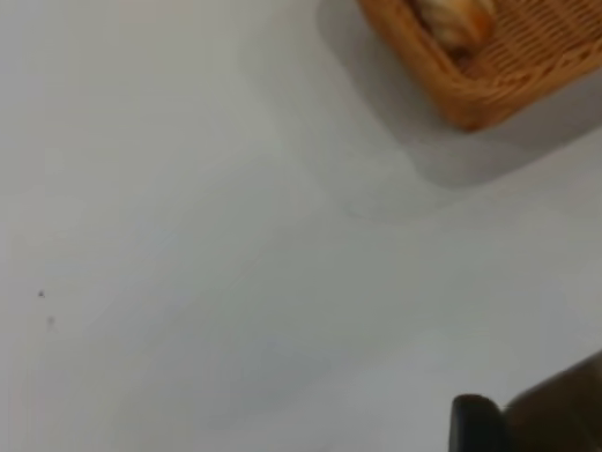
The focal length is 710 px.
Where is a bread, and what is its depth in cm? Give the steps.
Location: (462, 23)
Edges: (429, 27), (493, 27)
Span in pixels = 493 - 429 = 64 px
Physical span ≈ 4.5 cm
Depth = focal length * physical span / span in pixels = 710 * 4.5 / 64 = 49.9 cm
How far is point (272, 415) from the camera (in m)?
0.429
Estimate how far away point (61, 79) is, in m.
0.532
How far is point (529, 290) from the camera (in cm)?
44.9
